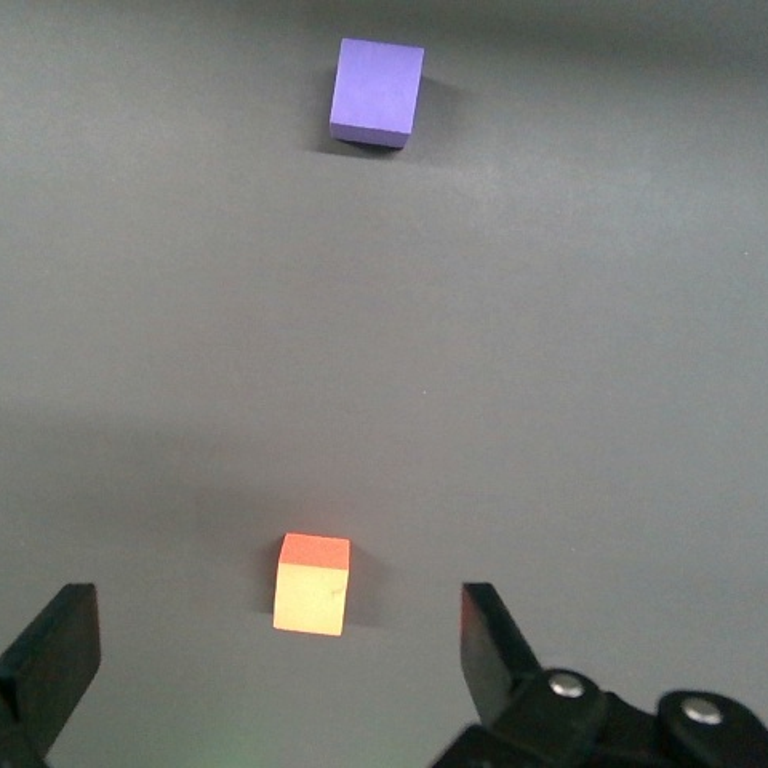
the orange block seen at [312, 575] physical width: 5.8 centimeters
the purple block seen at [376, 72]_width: 6.1 centimeters
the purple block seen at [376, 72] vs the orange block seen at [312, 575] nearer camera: the purple block
